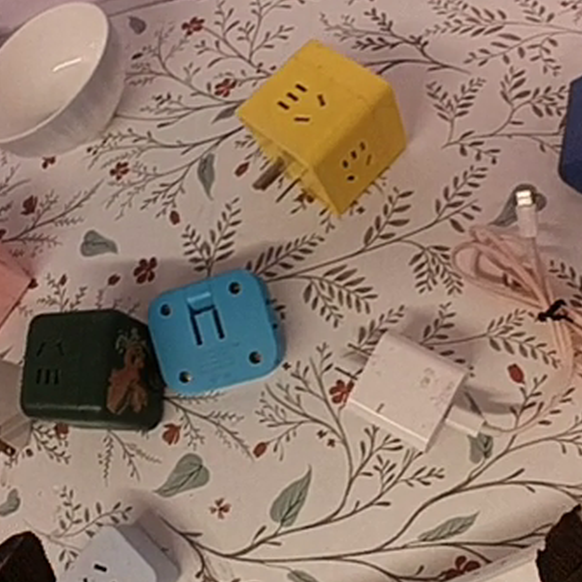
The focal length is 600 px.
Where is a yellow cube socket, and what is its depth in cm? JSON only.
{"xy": [321, 124], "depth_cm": 27.5}
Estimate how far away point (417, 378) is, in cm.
25.2
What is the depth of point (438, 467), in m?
0.261
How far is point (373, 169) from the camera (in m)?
0.312
